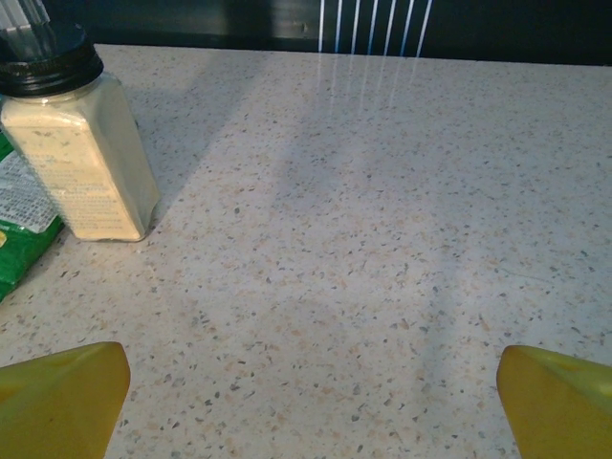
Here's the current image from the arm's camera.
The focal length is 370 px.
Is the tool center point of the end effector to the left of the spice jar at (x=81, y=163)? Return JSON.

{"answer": false}

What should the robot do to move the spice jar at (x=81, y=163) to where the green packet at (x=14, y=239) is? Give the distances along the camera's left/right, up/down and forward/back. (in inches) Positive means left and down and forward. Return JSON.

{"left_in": 2.0, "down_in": 1.4, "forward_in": 1.0}

